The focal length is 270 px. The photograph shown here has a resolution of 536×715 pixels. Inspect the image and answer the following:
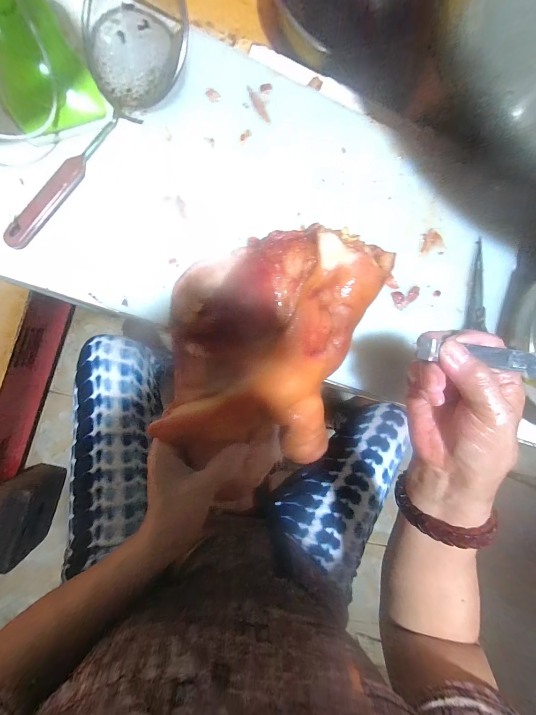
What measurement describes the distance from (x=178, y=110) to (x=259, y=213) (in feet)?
0.456

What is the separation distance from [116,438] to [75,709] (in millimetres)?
275

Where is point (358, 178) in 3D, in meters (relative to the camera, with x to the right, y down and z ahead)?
(0.112, -0.221, 0.329)

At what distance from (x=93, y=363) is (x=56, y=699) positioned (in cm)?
35.5

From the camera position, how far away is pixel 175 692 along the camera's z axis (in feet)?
0.545

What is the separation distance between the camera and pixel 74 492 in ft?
1.239

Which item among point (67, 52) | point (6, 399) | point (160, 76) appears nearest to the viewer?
point (67, 52)

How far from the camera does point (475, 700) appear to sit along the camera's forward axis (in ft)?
0.678

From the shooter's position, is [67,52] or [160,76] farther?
[160,76]

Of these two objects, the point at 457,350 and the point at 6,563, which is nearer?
the point at 457,350

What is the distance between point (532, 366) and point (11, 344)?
2.625ft

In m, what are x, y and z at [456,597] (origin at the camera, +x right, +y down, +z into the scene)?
(0.174, 0.222, 0.246)

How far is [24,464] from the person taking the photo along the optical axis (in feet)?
2.918

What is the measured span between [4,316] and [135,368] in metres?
0.304

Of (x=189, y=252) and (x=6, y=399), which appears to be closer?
(x=189, y=252)

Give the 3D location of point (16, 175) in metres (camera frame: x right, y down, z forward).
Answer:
(-0.279, -0.202, 0.296)

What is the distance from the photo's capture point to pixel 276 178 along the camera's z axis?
31.5 centimetres

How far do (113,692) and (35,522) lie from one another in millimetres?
924

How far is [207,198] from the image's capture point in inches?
11.77

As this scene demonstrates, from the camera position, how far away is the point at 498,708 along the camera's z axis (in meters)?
0.204

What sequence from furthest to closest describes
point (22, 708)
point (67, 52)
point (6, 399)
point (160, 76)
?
point (6, 399) > point (160, 76) > point (67, 52) > point (22, 708)

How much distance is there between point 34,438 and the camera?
91.0 cm

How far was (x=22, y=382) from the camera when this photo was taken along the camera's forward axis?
28.96 inches
